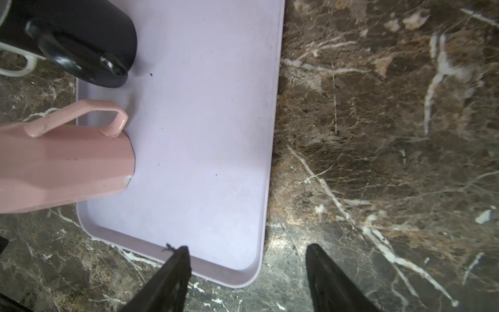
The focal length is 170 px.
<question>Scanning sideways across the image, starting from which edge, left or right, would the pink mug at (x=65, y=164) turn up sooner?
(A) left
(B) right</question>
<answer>(A)</answer>
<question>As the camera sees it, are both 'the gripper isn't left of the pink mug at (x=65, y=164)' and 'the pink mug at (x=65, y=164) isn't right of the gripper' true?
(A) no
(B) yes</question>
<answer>(B)</answer>
